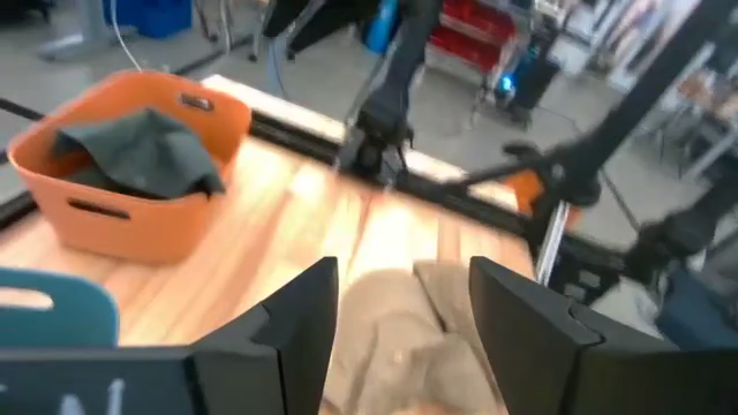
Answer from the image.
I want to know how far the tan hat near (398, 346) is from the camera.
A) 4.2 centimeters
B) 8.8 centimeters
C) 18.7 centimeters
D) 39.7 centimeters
D) 39.7 centimeters
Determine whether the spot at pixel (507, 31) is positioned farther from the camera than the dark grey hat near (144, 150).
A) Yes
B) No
A) Yes
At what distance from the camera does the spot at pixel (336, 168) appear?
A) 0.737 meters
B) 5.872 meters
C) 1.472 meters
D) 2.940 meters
A) 0.737 meters
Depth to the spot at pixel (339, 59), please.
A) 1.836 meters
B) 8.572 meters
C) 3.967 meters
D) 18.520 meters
C) 3.967 meters
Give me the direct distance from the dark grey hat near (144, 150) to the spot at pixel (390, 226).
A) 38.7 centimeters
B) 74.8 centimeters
A) 38.7 centimeters
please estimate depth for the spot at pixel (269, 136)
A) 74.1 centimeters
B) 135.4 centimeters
A) 74.1 centimeters
